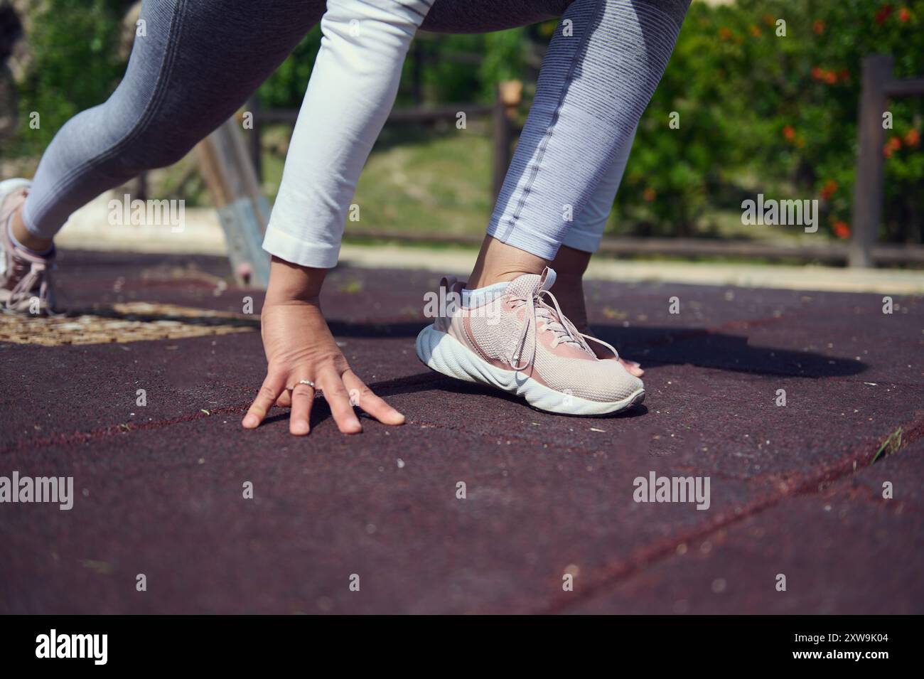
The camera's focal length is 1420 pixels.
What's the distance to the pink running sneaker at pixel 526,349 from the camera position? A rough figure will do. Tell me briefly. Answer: 1.5 meters or so.
